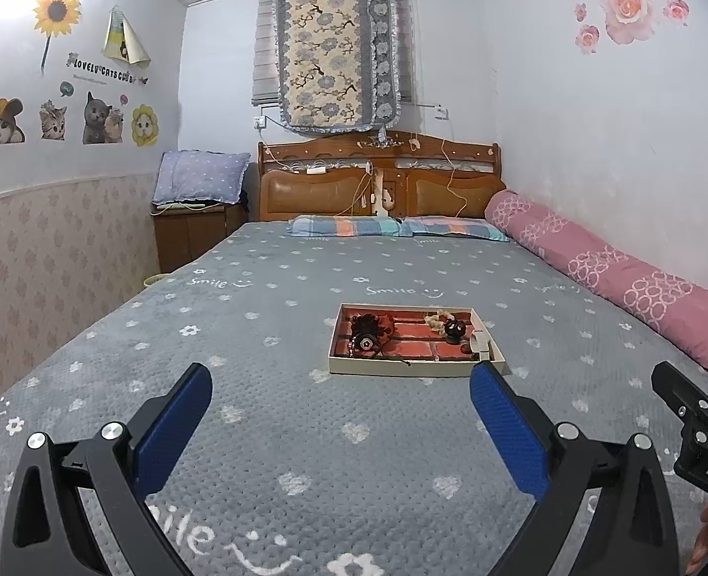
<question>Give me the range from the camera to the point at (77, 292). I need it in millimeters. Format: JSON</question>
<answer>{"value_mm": 1151}</answer>
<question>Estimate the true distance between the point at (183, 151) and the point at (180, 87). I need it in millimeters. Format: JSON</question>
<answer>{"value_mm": 660}</answer>
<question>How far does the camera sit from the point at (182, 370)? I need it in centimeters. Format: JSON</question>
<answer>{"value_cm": 51.4}</answer>
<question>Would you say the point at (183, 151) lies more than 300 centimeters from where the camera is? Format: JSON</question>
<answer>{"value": false}</answer>
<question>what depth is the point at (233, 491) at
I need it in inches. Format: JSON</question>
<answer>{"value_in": 11.7}</answer>
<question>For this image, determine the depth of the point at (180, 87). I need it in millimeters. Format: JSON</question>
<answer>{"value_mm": 1899}</answer>
